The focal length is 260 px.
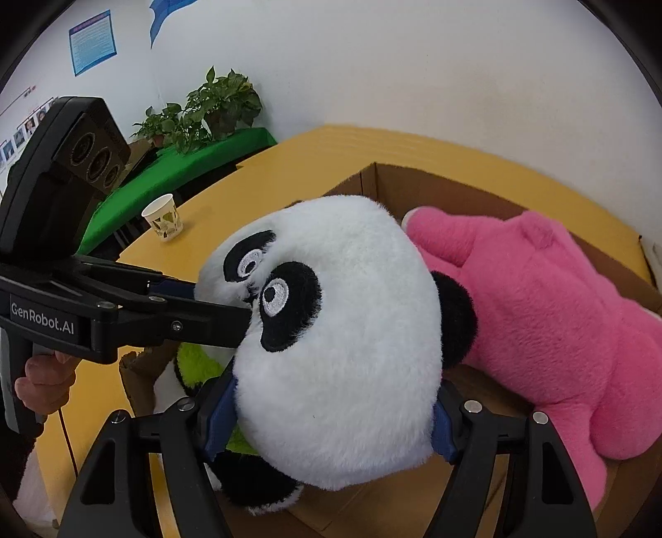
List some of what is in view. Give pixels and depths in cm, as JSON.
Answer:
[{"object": "box wall", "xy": [435, 182], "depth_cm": 22.2}, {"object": "paper cup", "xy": [164, 217], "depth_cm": 35.9}]

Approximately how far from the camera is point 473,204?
8.06 inches

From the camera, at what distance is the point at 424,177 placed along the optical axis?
227 millimetres

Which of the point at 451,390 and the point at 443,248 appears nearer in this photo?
the point at 451,390

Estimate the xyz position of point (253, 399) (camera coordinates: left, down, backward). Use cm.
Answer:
(2.6, 4.0, -8.1)

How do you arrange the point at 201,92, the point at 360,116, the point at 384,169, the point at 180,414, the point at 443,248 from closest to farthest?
the point at 180,414 → the point at 443,248 → the point at 384,169 → the point at 360,116 → the point at 201,92

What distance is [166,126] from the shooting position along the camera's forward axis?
2.690ft

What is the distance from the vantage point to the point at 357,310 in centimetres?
7.8

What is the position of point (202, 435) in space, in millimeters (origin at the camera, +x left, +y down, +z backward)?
(39, 47, -63)

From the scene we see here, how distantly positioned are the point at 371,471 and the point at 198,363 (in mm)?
99

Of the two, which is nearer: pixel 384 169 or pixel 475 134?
pixel 384 169

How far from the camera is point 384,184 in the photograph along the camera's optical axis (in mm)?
262

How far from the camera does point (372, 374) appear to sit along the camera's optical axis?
73 millimetres

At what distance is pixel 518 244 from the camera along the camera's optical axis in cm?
13.3

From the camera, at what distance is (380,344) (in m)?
0.074

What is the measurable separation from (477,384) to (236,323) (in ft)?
0.587

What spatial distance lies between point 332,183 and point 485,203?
0.939 feet

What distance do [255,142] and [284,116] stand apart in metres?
0.185
